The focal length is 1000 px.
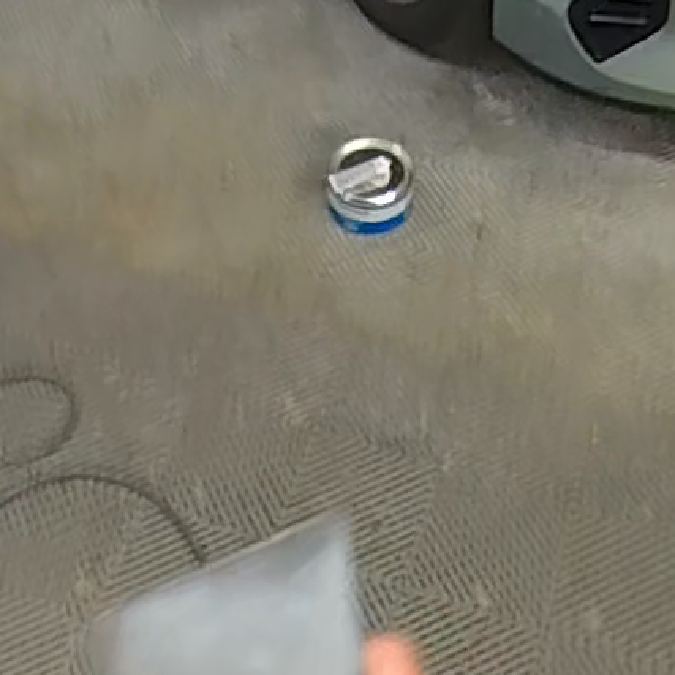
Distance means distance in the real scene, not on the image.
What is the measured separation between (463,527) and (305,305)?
46.3 centimetres

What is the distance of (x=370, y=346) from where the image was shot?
167.1cm

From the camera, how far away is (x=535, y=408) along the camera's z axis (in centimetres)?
160.1

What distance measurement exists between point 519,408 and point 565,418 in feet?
0.239

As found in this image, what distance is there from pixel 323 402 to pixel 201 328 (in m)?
0.248

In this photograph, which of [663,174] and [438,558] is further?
[663,174]

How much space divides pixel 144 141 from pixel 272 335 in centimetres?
49.8

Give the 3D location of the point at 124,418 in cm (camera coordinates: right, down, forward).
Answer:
(-34.7, 13.1, 161.9)

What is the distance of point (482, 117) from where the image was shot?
1902 millimetres

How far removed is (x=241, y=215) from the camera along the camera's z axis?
177.8cm

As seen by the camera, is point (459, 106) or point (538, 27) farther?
point (459, 106)

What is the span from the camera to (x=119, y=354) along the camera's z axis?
65.62 inches

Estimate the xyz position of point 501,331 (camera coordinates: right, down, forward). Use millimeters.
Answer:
(275, -10, 1686)

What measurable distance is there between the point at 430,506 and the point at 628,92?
737mm

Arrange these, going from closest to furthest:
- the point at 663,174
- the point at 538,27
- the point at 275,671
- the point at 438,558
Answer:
1. the point at 275,671
2. the point at 438,558
3. the point at 538,27
4. the point at 663,174

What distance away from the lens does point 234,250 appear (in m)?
1.742

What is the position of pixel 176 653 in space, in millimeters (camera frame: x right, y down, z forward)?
(-43, 85, 266)

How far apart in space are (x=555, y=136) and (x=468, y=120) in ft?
0.535

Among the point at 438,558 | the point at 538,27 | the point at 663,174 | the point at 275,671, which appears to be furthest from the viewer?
the point at 663,174

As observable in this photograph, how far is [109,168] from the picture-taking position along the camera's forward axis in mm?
1862

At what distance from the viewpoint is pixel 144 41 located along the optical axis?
6.728 ft

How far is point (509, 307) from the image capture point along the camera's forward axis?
1708mm

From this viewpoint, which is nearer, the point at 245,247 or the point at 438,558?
the point at 438,558
